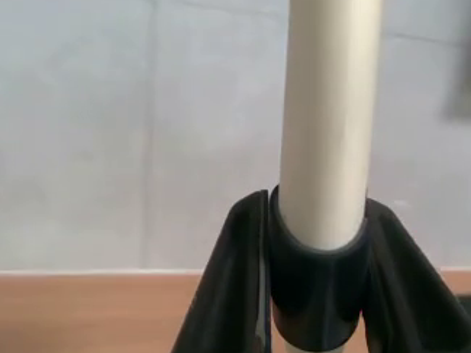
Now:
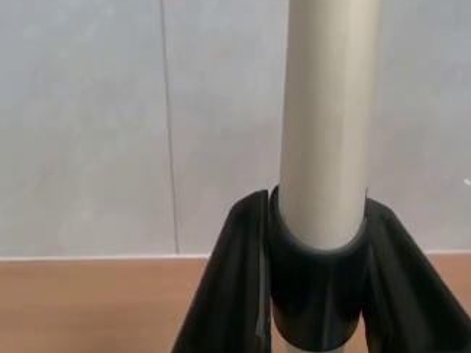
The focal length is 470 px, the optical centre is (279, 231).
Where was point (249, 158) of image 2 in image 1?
[219, 182]
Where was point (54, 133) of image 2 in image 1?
[28, 152]
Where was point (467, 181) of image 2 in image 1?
[404, 205]
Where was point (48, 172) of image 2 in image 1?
[17, 189]
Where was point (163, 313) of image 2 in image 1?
[137, 329]
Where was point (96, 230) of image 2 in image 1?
[63, 246]
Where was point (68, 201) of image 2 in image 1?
[36, 218]
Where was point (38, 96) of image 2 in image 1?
[15, 116]
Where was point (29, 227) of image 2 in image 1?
out of view
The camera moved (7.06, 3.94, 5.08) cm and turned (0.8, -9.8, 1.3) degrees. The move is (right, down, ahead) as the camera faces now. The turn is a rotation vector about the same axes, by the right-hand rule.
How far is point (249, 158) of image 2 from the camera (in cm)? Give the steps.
Match in image 1: (219, 182)
Lens distortion: small
Corrected for the turn = (219, 182) rotated by (-0.8, 9.8, -1.3) degrees = (299, 189)
Parallax in x = 299 − 249 = 50 px
Pixels from centre = 299 − 279 = 20 px
Depth = (focal length × move right − pixels from centre × move ahead) / parallax = (470 × 7.06 − 20 × 5.08) / 50 = (3318.2 − 101.6) / 50 = 3216.6 / 50 = 64.3 cm
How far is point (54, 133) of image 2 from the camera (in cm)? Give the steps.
Match in image 1: (28, 152)
Lens distortion: small
Corrected for the turn = (28, 152) rotated by (-0.8, 9.8, -1.3) degrees = (122, 169)
Parallax in x = 122 − 54 = 68 px
Pixels from centre = 122 − 279 = -157 px
Depth = (focal length × move right − pixels from centre × move ahead) / parallax = (470 × 7.06 − (-157) × 5.08) / 68 = (3318.2 − (-797.56)) / 68 = 4115.76 / 68 = 60.5 cm
